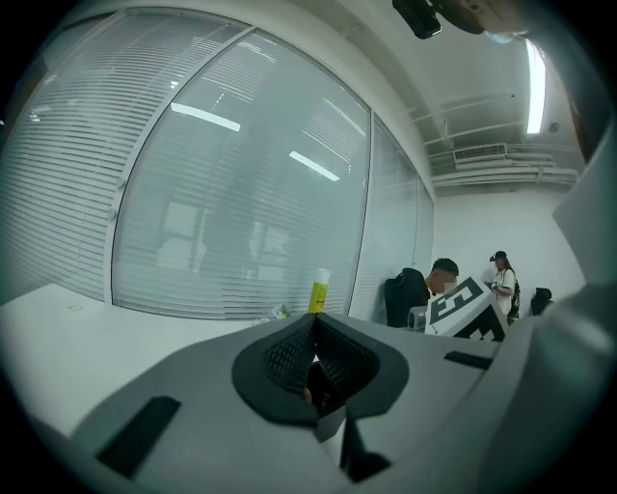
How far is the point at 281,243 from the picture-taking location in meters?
0.567

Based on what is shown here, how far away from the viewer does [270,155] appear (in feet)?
1.685

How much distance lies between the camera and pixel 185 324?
332mm

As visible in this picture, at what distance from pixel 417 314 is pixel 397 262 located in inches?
51.13

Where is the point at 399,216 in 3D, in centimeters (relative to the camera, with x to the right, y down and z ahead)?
(81.4, -25.7, 118.6)

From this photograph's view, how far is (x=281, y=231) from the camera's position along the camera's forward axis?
56.4 centimetres

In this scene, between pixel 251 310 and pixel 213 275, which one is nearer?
pixel 213 275

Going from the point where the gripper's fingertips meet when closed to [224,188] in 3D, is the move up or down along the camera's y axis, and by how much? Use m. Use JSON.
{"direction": "up", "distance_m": 0.244}

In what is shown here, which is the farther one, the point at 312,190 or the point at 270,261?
the point at 312,190

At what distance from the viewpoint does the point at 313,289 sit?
0.542 m

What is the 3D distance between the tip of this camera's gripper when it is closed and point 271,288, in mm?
486

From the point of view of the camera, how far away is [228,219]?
1.477 ft

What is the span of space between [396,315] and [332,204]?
3.042 ft

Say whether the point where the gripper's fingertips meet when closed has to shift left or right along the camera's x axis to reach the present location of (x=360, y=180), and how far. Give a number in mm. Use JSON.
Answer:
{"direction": "right", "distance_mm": 302}

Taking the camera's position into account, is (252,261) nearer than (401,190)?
Yes

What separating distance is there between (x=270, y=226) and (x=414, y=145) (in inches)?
91.96

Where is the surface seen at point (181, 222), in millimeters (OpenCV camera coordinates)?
(-400, -70, 366)

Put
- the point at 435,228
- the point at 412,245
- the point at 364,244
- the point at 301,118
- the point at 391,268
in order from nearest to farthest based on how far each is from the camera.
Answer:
the point at 301,118 < the point at 364,244 < the point at 391,268 < the point at 412,245 < the point at 435,228

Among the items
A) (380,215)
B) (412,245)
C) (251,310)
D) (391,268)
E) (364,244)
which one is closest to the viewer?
(251,310)

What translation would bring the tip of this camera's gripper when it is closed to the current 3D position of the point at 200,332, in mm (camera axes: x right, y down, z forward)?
(-331, 205, 219)

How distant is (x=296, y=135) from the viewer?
0.568m

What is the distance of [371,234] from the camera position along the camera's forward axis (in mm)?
915

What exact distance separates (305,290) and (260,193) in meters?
0.453

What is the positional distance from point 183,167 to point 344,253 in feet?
2.601

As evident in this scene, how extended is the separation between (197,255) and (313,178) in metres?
0.564

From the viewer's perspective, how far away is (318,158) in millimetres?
645

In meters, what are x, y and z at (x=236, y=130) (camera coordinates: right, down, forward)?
(-0.274, -0.428, 0.428)
